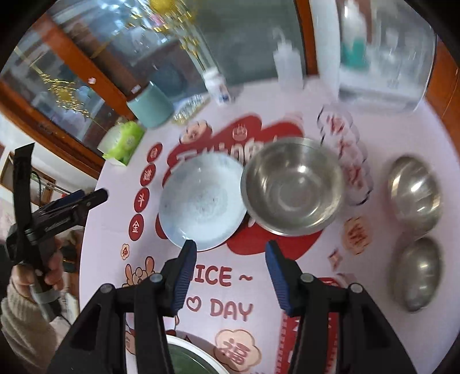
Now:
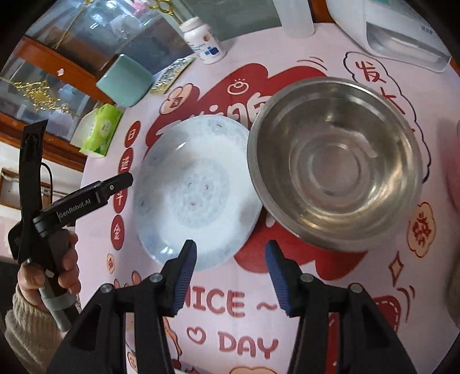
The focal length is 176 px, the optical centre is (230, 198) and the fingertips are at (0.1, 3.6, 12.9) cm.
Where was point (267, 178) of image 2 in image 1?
[251, 198]
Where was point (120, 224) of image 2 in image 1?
[139, 221]
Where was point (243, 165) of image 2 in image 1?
[238, 188]
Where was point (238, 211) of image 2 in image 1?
[232, 215]
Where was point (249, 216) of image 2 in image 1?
[238, 218]
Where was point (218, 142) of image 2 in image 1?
[223, 172]
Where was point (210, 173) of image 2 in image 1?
[216, 191]
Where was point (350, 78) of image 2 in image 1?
[317, 133]
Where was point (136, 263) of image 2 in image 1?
[151, 250]
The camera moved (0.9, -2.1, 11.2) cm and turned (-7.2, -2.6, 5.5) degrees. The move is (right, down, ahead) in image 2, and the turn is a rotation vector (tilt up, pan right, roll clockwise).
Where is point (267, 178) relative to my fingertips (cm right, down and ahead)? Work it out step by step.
Same point in image 1: (251, 198)
Lens distortion: too large to triangulate
Depth ≈ 13.1 cm
Right of the camera = (x − centre x) × depth / focal length = (267 − 230) × 13.1 / 176 = 2.8 cm
Down from the camera = (y − centre y) × depth / focal length = (178 − 198) × 13.1 / 176 = -1.5 cm
Offset = (right, down, depth) − fingertips = (2.8, -1.5, 13.1) − (0.1, 3.6, 12.9) = (2.7, -5.1, 0.2) cm
Between the fingers? no
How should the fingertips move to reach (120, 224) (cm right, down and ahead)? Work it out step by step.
Same point in image 1: (139, 221)
Lens distortion: too large to triangulate
Depth ≈ 26.6 cm
Right of the camera ≈ -19.6 cm
Down from the camera ≈ 4.6 cm
Offset = (right, down, depth) − fingertips = (-19.6, 4.6, 26.6) − (0.1, 3.6, 12.9) = (-19.7, 1.0, 13.7) cm
Between the fingers? no
